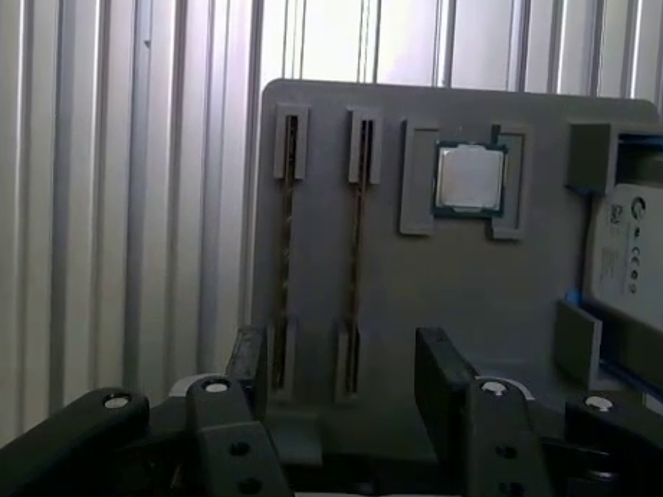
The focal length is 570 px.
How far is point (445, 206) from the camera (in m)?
0.284
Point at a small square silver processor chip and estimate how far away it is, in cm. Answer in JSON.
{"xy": [471, 168], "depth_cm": 28.1}
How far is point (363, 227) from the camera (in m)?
0.292
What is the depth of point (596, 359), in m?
0.263
